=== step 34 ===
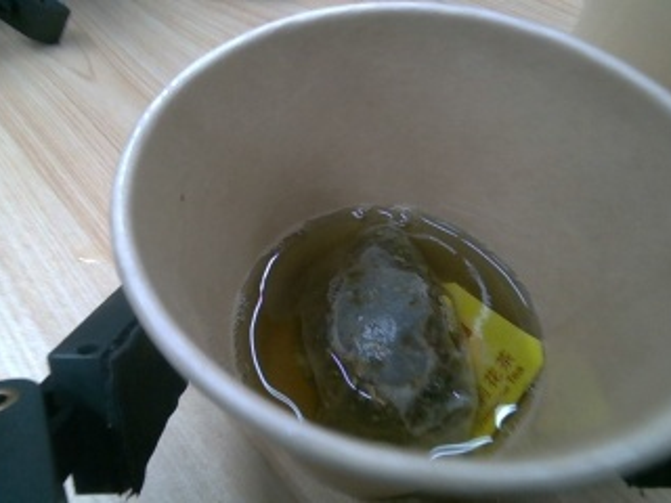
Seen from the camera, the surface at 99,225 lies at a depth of 15.3 cm.
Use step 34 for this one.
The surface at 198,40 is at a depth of 22.3 cm.
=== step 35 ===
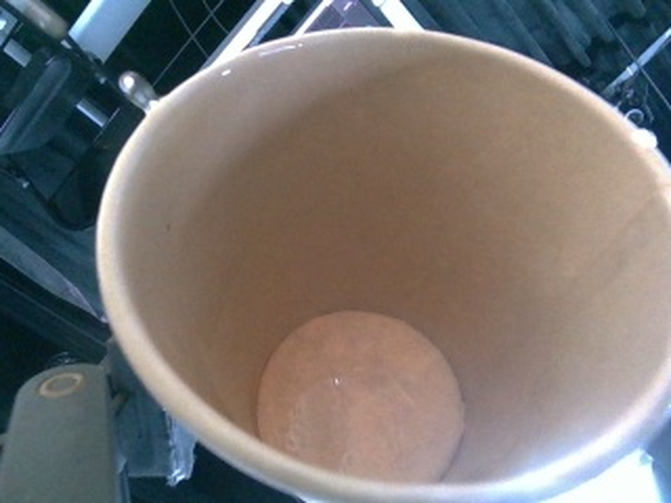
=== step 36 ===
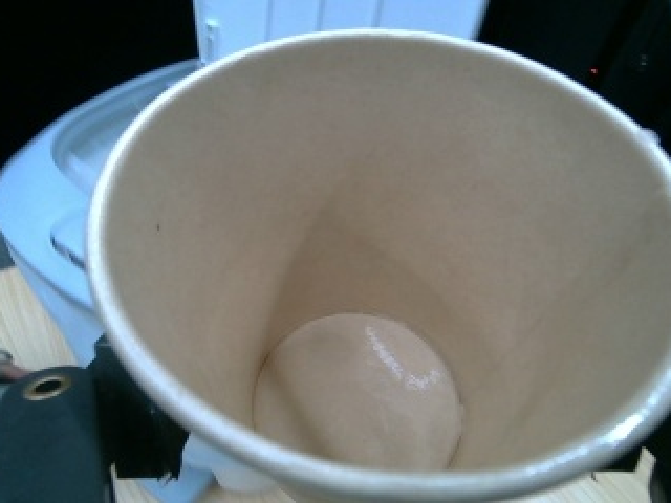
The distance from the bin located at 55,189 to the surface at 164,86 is 11.5 cm.
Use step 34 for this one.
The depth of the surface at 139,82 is 20.3 cm.
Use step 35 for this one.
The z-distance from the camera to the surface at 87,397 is 6.0 cm.
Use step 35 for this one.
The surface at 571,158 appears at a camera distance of 8.0 cm.
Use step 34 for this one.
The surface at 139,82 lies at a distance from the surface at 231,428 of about 16.2 cm.
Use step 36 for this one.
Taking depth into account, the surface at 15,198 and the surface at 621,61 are 164.1 cm apart.
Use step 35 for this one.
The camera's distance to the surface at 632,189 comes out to 7.2 cm.
